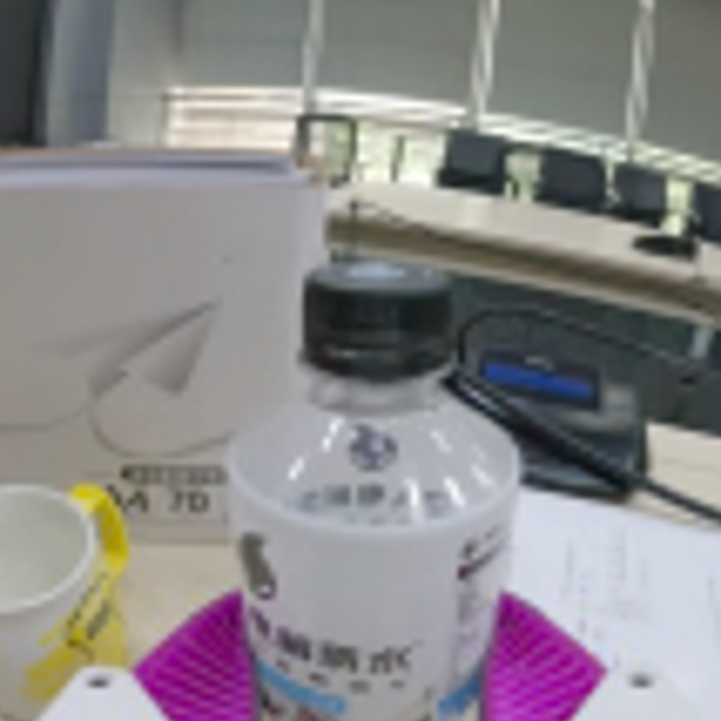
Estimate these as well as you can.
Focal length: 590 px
**For this image, is the camera closer to the surface at (515,151) or not, when compared with the surface at (259,198)?**
No

**Measured from the camera, is the surface at (37,272) farther than the surface at (508,407)?**
No

**What depth would a depth sensor at the camera report for the surface at (582,104)? [m] Digits only.**
4.32

**Guess how far the surface at (623,279) is from the lens. [m] Digits only.**
1.45

**Compute the norm of the vector from the surface at (508,407) to the surface at (259,198). [m] Digits only.**
0.29

